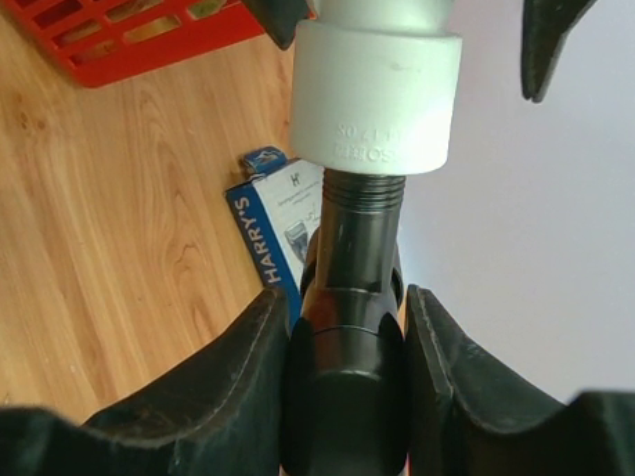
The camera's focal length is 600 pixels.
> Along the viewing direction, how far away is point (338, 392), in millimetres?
115 mm
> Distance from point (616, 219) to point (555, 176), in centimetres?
7.8 cm
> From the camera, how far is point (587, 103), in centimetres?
61.5 cm
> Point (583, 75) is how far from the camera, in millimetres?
611 mm
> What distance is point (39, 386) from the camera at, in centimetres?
32.4 cm
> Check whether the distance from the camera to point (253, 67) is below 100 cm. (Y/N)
Y
